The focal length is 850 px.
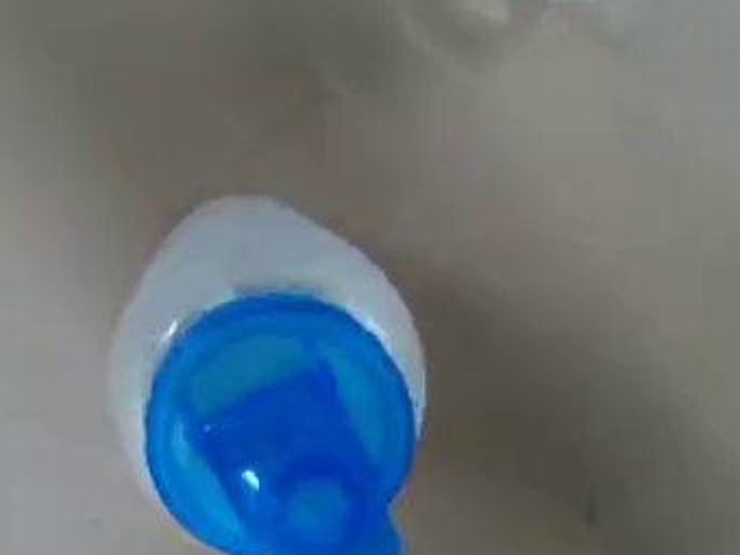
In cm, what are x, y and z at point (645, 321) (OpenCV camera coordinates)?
(14.5, 2.4, 46.5)

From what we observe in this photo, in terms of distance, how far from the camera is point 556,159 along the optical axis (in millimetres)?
443

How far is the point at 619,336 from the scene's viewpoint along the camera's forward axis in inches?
18.24

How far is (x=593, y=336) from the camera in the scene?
18.14 inches

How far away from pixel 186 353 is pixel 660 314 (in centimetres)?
34.4

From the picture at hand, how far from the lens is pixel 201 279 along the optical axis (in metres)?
0.202

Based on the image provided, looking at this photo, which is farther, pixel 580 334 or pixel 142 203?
pixel 580 334

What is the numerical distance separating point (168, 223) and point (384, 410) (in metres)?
0.250

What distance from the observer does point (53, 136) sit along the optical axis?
1.303 feet

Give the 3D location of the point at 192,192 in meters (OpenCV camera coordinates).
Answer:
(-0.087, -0.041, 0.413)

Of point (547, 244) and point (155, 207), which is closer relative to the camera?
point (155, 207)

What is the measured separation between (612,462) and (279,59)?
279 millimetres

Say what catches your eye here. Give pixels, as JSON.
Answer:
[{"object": "clear drink bottle", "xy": [273, 405]}]

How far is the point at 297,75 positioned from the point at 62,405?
0.665 feet

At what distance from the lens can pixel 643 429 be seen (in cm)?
47.4

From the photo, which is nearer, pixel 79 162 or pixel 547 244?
pixel 79 162

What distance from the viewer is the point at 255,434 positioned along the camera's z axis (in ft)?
0.577

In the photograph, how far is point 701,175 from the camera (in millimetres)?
458
